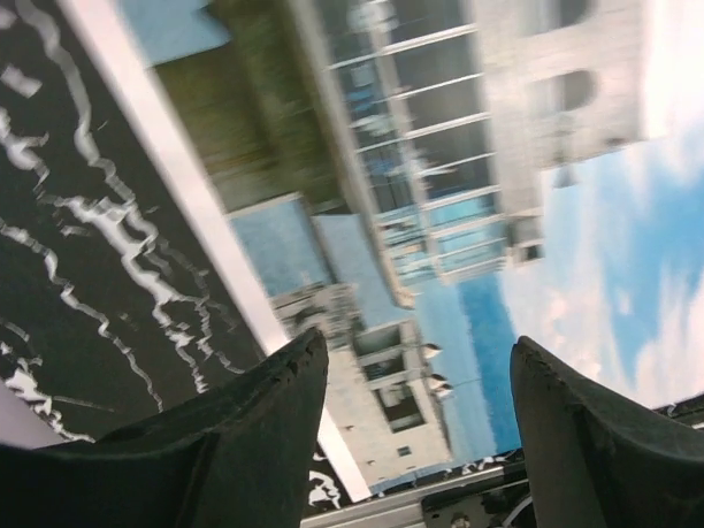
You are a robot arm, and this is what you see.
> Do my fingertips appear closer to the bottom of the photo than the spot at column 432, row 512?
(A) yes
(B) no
(B) no
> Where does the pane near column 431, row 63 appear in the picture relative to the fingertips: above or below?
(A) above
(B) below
(A) above
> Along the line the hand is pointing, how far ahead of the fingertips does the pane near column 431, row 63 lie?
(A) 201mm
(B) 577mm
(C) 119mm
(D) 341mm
(C) 119mm
